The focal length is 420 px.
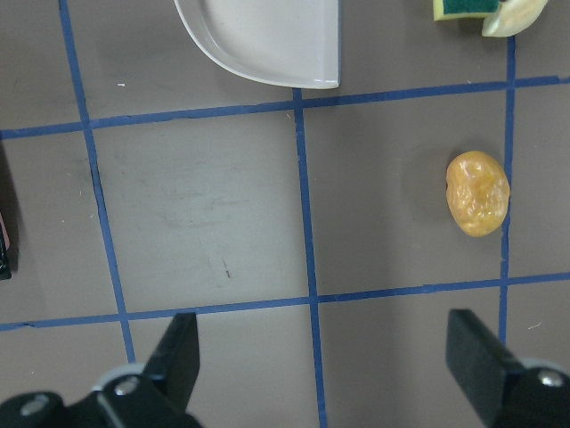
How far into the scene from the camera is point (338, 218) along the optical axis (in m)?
0.493

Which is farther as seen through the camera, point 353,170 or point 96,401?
point 353,170

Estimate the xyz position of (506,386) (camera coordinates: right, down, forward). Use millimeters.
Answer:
(54, 44, 105)

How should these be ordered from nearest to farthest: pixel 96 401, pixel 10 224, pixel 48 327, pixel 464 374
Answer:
pixel 96 401 < pixel 464 374 < pixel 10 224 < pixel 48 327

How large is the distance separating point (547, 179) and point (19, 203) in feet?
2.026

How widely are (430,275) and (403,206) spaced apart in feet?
0.314

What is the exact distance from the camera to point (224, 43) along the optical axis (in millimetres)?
446

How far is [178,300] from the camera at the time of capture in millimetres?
513

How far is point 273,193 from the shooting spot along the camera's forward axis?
19.08 inches

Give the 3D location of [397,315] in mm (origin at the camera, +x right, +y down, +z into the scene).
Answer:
(132, 128, 523)

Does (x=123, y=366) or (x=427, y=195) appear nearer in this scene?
(x=427, y=195)

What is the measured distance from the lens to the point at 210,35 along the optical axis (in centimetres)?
44.5

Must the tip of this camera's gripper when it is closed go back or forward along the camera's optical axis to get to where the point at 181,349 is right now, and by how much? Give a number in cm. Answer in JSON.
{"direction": "back", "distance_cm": 3.8}

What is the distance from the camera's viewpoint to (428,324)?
0.527m

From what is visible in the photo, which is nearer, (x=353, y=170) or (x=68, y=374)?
(x=353, y=170)

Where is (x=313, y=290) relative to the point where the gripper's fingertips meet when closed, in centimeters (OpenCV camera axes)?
(1.4, 5.6, 35.4)

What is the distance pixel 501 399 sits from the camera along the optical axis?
82 millimetres

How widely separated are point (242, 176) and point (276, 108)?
0.280 feet

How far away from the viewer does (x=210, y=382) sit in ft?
1.772

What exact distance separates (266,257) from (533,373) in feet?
1.354

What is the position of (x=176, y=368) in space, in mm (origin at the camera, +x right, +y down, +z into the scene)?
(-32, 44, 117)

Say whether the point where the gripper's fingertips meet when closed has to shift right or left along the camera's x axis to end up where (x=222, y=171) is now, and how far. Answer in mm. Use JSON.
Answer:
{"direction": "left", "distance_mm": 92}

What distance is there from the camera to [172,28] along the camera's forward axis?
1.453ft

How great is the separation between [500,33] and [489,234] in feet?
0.735

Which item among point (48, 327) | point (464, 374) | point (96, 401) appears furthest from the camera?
point (48, 327)

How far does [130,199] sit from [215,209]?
99 mm

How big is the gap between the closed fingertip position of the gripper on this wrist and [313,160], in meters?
0.332
